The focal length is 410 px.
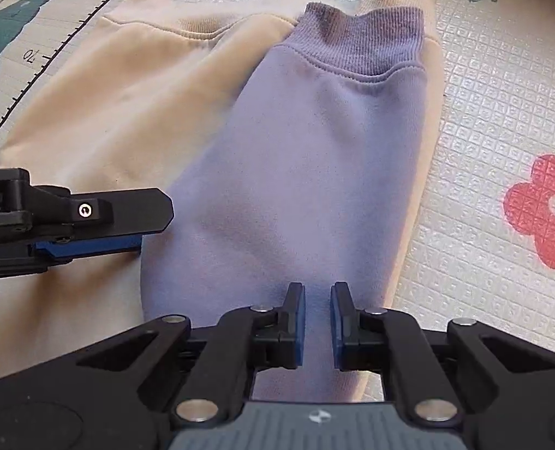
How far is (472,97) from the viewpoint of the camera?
0.663ft

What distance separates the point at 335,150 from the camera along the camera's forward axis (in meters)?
0.19

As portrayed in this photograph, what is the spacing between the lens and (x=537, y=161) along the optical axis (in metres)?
0.18

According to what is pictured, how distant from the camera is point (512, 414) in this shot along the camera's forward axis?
51 mm

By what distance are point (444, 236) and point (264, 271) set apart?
0.276 ft

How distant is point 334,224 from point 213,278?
57 mm

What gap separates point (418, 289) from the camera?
0.562ft

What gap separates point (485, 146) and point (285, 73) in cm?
11.2

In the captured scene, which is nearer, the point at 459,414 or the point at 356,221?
the point at 459,414

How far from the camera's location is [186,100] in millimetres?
220

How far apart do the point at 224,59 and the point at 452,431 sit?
0.715 feet

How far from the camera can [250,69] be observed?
0.725 ft

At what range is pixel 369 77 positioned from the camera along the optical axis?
0.646 ft

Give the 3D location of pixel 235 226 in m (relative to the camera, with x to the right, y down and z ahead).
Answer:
(-0.019, 0.001, 0.179)

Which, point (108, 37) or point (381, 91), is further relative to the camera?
point (108, 37)

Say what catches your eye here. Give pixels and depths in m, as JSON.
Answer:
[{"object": "patterned play mat", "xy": [513, 91], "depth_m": 0.197}]

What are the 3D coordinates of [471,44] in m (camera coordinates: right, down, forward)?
(0.121, -0.113, 0.217)
